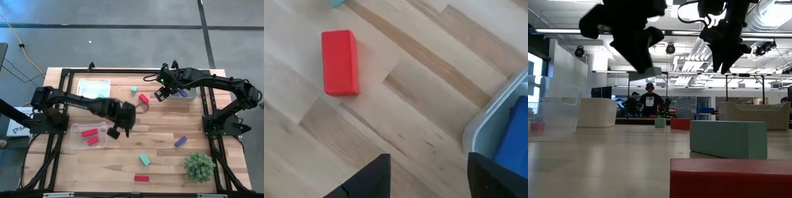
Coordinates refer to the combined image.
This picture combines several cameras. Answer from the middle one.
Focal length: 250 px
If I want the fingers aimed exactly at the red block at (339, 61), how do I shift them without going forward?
7.8 cm to the left, 2.3 cm up
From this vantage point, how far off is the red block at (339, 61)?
24.4 cm
